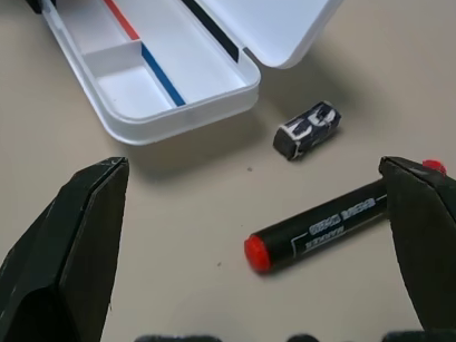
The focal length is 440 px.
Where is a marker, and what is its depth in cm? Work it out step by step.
Pixel: (304, 234)
Endpoints: (311, 210), (325, 244)
Apparent size = √((325 − 311)² + (244 − 210)²) = 37 px
Physical size ≈ 1.8 cm
Distance = focal length × physical size ÷ apparent size = 440 × 1.8 ÷ 37 = 21.4 cm
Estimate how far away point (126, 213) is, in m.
0.228
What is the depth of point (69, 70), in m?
0.289
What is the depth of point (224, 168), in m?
0.250
